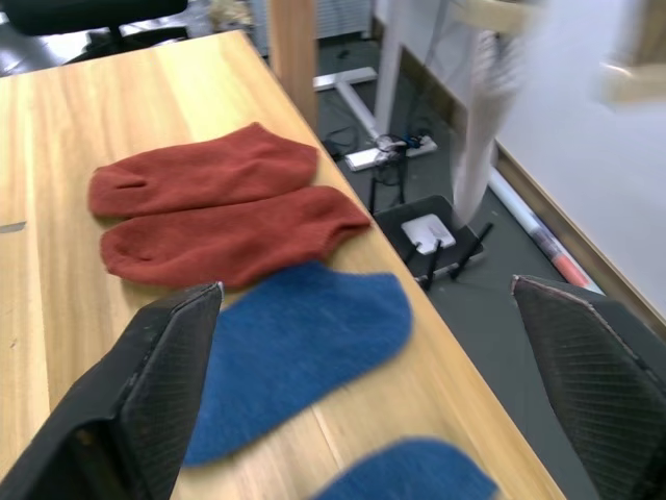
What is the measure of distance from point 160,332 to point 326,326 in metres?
0.21

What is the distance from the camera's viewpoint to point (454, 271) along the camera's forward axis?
96.8cm

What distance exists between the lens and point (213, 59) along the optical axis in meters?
0.48

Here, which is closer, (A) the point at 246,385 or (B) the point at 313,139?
(A) the point at 246,385

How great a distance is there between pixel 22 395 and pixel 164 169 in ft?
0.63

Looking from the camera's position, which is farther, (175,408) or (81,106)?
(81,106)

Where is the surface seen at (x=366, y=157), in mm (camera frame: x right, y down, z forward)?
(94, -263, 1204)

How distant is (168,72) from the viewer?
46.5 centimetres

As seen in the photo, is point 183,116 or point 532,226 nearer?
point 183,116

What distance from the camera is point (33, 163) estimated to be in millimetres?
368

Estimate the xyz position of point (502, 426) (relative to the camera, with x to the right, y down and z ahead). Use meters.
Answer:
(0.102, 0.110, 0.248)

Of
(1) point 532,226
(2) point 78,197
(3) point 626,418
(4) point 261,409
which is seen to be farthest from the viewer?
(1) point 532,226

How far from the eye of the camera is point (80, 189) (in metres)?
0.35

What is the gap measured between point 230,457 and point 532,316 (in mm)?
200

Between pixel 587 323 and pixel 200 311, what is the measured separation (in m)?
0.08

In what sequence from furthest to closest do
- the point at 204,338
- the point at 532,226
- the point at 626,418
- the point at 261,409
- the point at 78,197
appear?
the point at 532,226, the point at 78,197, the point at 261,409, the point at 204,338, the point at 626,418

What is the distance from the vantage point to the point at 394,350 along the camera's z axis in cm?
27.1

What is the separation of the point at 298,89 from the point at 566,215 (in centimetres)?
89.5

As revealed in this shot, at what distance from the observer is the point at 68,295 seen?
28.8 cm

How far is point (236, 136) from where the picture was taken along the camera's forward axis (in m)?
0.38

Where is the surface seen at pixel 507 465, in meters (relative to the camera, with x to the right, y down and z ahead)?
(0.100, 0.127, 0.234)

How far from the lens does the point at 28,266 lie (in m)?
0.30

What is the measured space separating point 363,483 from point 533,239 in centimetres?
100.8
